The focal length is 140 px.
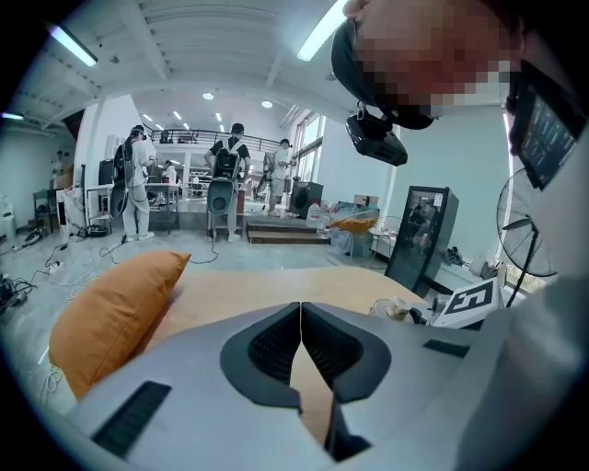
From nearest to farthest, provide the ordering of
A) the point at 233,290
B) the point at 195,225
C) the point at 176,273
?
the point at 176,273, the point at 233,290, the point at 195,225

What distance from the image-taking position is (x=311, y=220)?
2590mm

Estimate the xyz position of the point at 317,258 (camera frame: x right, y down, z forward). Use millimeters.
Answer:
(256, 305, 1710)

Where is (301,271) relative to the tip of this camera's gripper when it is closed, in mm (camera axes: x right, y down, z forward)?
(9, 78, 369)

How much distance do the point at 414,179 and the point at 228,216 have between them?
2.672 m

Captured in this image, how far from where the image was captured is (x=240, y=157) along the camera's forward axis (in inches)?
57.77

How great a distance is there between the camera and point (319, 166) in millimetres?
3632

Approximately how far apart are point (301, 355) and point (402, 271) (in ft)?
4.100

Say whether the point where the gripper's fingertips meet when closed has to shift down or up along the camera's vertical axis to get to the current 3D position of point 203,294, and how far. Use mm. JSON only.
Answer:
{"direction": "down", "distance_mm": 95}

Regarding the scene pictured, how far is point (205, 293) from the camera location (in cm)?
29.2

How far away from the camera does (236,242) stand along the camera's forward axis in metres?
1.789

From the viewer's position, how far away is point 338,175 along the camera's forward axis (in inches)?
115.58

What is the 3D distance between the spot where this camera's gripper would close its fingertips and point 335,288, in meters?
0.336

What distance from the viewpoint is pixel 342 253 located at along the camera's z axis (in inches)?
78.38

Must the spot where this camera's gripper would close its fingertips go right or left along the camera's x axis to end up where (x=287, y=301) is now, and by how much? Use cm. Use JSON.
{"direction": "left", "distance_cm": 3.1}

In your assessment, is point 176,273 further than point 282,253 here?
No

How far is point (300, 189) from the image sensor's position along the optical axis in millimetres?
2939

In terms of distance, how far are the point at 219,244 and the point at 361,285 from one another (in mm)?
1701

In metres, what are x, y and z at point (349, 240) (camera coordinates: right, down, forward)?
(0.748, 0.083, 1.895)

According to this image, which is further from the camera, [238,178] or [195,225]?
[195,225]

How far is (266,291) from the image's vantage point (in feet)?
1.156

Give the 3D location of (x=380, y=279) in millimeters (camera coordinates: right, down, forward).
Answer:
(330, 175, 483)

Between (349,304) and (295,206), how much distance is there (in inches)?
112.82

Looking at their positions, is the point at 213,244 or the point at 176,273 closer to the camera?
the point at 176,273

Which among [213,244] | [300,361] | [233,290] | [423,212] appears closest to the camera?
[300,361]

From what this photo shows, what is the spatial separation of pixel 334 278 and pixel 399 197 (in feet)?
7.083

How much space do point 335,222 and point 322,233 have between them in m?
0.769
